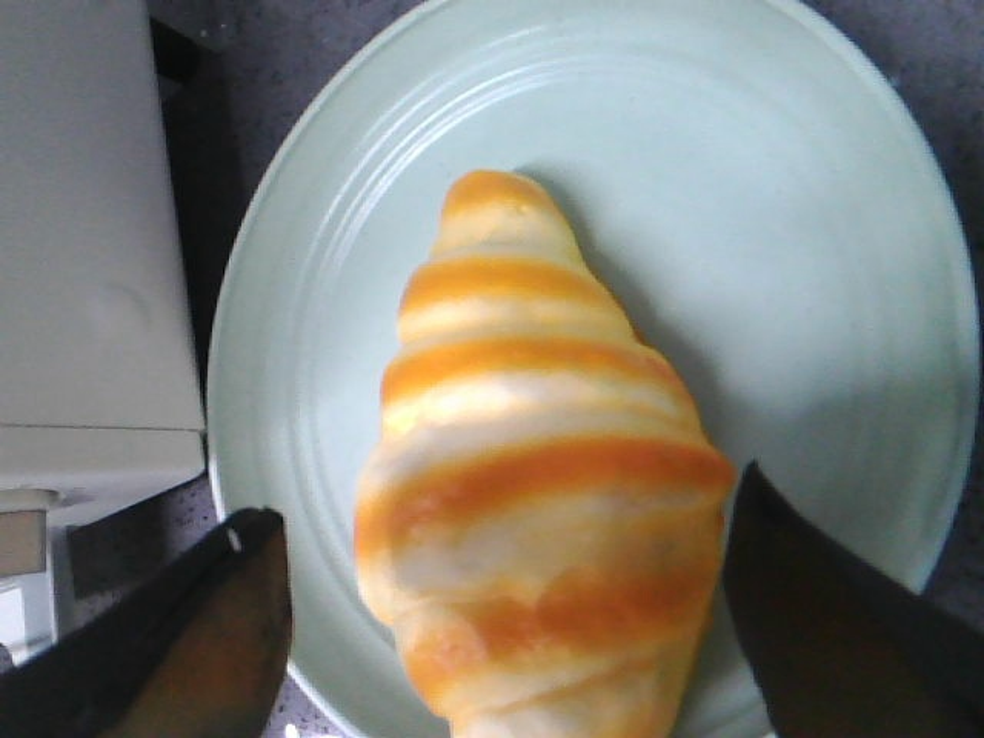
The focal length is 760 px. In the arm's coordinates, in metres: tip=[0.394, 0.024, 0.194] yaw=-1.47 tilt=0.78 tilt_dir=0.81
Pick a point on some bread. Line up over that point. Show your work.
Bread: at (538, 492)
Where the gripper would land: (554, 553)
Offset right in the image ≈ -0.001 m
Offset up in the image ≈ 0.010 m
Image right, in the arm's axes = (cos(yaw), sin(yaw)) = (cos(-1.47), sin(-1.47)) = (0.101, -0.995)
Image up, in the arm's axes = (-sin(yaw), cos(yaw)) = (0.995, 0.101)
Move = offset right × image right + offset up × image up = -0.001 × (0.101, -0.995) + 0.010 × (0.995, 0.101) = (0.010, 0.002) m
New position = tip + move = (0.394, 0.024) + (0.010, 0.002) = (0.404, 0.026) m
Length of the move = √(0.010² + 0.002²) = 0.010 m
Lined up before moving (within 0.02 m)? 0.010 < 0.02, so yes
